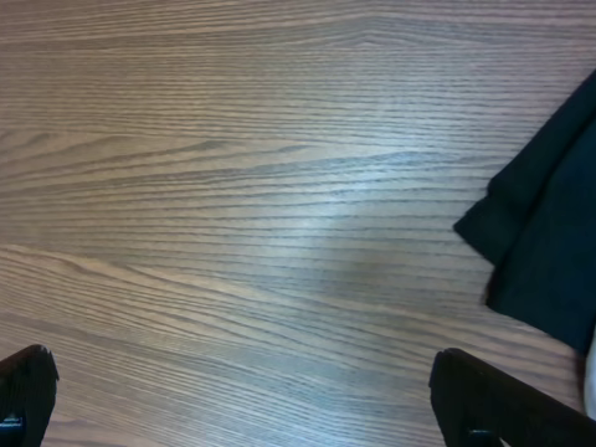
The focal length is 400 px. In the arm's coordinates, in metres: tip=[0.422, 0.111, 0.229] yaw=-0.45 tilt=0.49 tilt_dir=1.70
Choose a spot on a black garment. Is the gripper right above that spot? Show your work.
Black garment: pixel (553, 225)
Spot straight below the gripper: (326, 258)
Error right in the image ≈ 0.147 m
Error up in the image ≈ 0.029 m
Image right, in the arm's axes = (cos(yaw), sin(yaw)) = (cos(-0.45), sin(-0.45)) = (0.900, -0.435)
Image up, in the arm's axes = (-sin(yaw), cos(yaw)) = (0.435, 0.900)
Move = error right × image right + error up × image up = 0.147 × (0.900, -0.435) + 0.029 × (0.435, 0.900) = (0.145, -0.038) m
Target = tip + move = (0.422, 0.111) + (0.145, -0.038) = (0.567, 0.073) m
Distance to move = √(0.145² + (-0.038)²) = 0.150 m
Lined up (within 0.02 m)? 0.150 ≥ 0.02, so no
